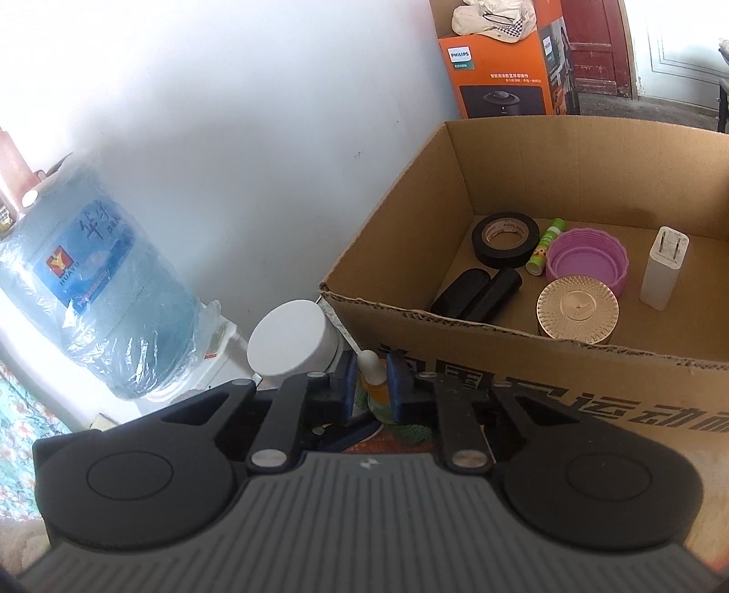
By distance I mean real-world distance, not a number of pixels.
(1) Compute the norm of the vector from the spot at pixel (634,153) to the spot at pixel (199,501).
Solution: 33.6 cm
(2) farther from camera: the spot at pixel (634,153) than the spot at pixel (261,65)? Return a boolean.
Solution: false
(3) What's the camera's distance to the spot at pixel (199,501)?
Solution: 4.1 cm
(4) What's the depth of the spot at pixel (529,211) in this frame?
Solution: 31.9 cm
(5) Relative to the camera, is the spot at pixel (228,290) farther off than the spot at pixel (465,90)? Return a boolean.
Solution: false
(6) what is distance of the spot at pixel (121,336) to the camera
Solution: 44.8 cm
(7) Not the pixel distance, the real one: how far is the spot at pixel (465,90) from the spot at pixel (121,336)?
Solution: 139.0 cm
